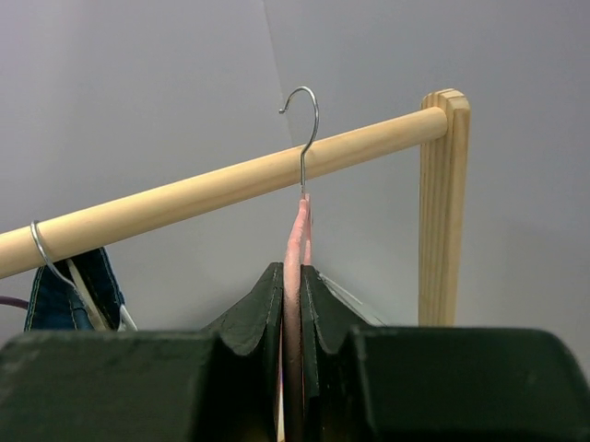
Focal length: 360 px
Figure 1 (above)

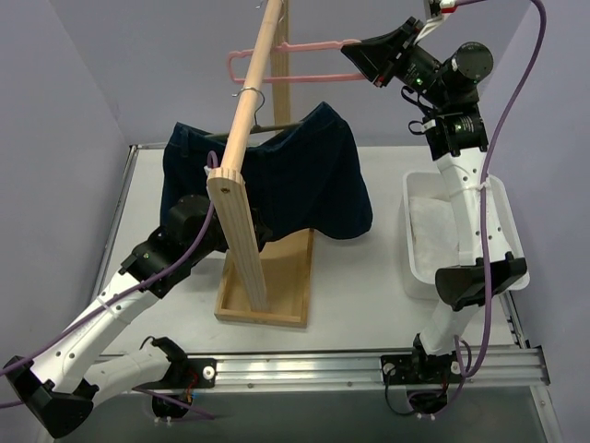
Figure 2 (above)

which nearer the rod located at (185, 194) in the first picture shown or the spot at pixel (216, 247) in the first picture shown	the rod located at (185, 194) in the first picture shown
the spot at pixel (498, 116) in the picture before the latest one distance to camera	42.2 centimetres
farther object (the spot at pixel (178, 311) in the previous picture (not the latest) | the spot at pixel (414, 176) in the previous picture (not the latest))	the spot at pixel (178, 311) in the previous picture (not the latest)
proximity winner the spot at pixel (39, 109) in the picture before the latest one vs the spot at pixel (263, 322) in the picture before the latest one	the spot at pixel (263, 322) in the picture before the latest one
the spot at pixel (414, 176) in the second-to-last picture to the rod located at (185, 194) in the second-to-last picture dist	42.1 centimetres
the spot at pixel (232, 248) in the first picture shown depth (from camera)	95.3 centimetres
